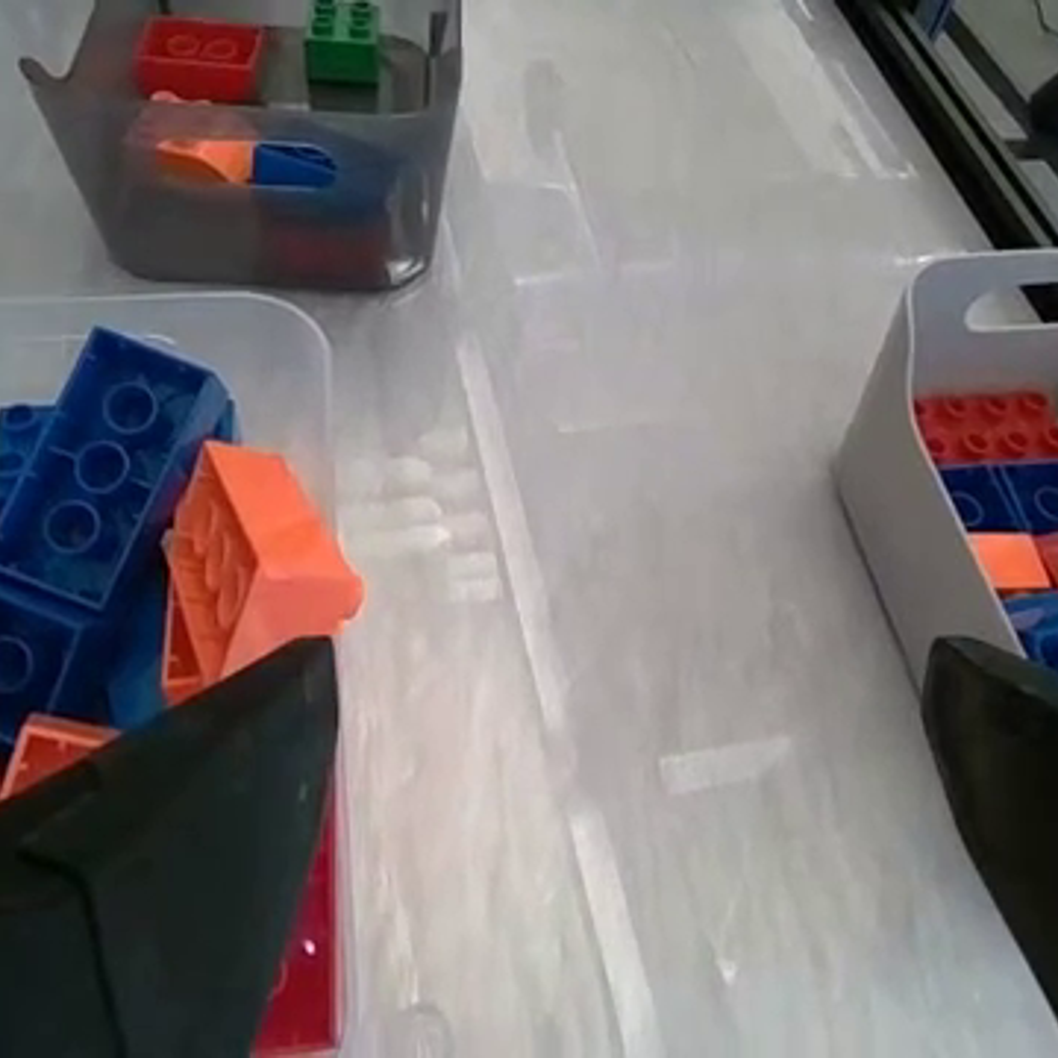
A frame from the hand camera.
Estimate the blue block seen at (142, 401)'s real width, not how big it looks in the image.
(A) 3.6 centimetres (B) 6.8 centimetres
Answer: (A)
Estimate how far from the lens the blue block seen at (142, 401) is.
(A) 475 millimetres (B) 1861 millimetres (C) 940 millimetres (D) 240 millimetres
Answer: (D)
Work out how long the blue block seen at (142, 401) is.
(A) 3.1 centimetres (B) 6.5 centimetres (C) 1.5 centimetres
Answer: (B)
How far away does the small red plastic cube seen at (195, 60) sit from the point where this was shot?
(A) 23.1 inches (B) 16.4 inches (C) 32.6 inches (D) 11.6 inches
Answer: (B)
